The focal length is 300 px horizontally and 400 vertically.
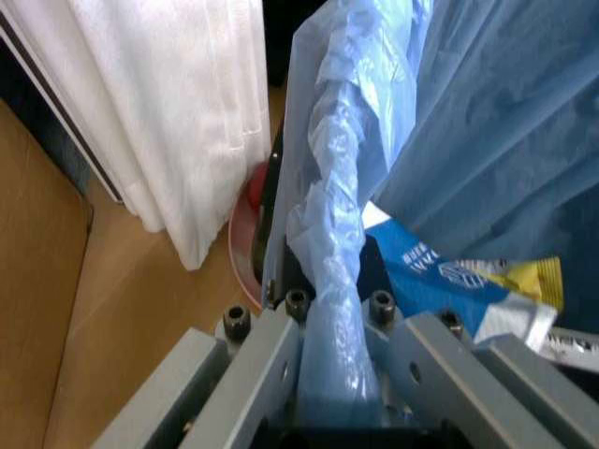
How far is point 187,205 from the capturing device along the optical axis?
37.0 cm

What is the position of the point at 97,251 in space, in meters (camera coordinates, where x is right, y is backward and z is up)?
(-0.300, -0.449, -0.027)

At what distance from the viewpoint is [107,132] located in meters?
0.307

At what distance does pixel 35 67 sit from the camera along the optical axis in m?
0.268

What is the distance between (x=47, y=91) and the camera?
11.36 inches

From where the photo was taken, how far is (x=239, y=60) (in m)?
0.315

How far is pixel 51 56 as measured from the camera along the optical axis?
0.245 metres

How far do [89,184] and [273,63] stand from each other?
0.355 meters

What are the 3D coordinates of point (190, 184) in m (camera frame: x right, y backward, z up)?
(-0.128, -0.359, 0.037)

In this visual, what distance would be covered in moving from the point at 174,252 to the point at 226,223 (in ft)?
0.276

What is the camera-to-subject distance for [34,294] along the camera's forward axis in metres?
0.348

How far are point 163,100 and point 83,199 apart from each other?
0.271m

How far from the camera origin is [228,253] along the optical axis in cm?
46.0

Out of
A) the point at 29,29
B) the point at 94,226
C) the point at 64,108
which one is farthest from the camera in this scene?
the point at 94,226

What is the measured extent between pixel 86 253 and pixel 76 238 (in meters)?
0.028

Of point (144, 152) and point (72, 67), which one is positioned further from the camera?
point (144, 152)

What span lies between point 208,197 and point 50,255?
20.0cm

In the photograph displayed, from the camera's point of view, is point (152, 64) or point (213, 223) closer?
point (152, 64)

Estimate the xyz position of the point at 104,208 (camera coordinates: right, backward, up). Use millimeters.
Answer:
(-306, -473, 22)

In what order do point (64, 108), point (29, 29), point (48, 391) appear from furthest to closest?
point (48, 391) > point (64, 108) > point (29, 29)

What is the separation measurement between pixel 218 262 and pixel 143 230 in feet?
0.405

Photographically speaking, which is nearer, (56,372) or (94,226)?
(56,372)

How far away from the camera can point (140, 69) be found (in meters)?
0.243
